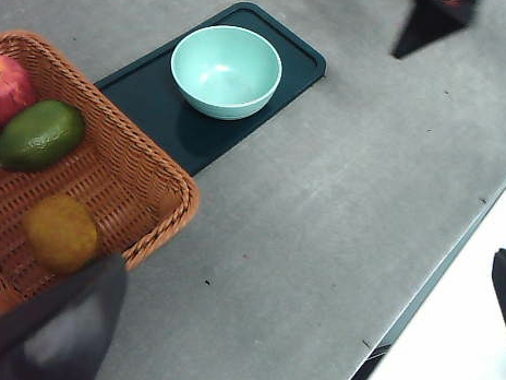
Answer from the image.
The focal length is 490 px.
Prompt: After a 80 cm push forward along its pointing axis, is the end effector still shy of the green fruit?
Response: no

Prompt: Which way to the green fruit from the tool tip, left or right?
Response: left

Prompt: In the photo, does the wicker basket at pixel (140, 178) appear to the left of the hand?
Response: yes

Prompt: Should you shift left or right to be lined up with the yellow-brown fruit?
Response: left

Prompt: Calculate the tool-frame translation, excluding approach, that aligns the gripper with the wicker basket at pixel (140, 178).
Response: left: 16.7 cm and down: 12.7 cm

